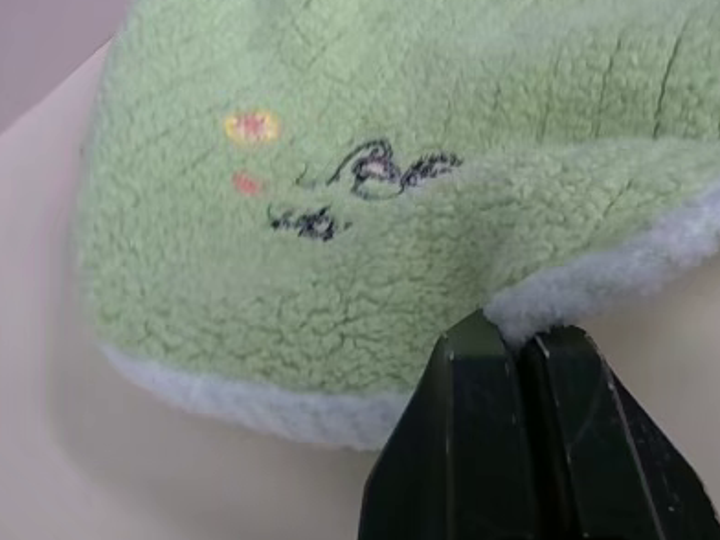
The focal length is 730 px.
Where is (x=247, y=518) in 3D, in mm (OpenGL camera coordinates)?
(-20, -45, -133)

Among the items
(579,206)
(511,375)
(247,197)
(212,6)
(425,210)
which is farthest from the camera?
(212,6)

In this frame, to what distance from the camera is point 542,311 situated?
0.275 ft

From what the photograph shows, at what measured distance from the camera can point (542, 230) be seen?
0.095m

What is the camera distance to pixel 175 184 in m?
0.155

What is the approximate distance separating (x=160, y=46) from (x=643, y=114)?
115mm

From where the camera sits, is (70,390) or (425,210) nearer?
(425,210)

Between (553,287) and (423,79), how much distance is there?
0.083 m

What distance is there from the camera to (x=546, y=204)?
0.098 metres

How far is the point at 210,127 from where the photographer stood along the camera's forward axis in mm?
163

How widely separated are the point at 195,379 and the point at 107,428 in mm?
50

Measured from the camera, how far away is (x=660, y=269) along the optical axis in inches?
3.46

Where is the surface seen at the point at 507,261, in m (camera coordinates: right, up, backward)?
(0.020, 0.001, -0.096)

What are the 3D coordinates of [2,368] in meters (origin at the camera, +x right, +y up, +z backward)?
(-0.089, -0.025, -0.191)

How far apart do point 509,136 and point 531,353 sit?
66 millimetres

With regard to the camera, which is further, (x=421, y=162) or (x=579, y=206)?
(x=421, y=162)

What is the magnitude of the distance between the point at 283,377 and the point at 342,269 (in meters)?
0.021

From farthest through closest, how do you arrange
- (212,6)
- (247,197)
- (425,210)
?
(212,6), (247,197), (425,210)

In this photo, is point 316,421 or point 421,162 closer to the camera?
point 316,421

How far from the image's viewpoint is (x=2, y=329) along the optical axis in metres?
0.199

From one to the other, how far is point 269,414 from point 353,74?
8.3 cm

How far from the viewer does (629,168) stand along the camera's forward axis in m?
0.098

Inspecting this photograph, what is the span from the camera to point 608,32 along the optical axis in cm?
13.1
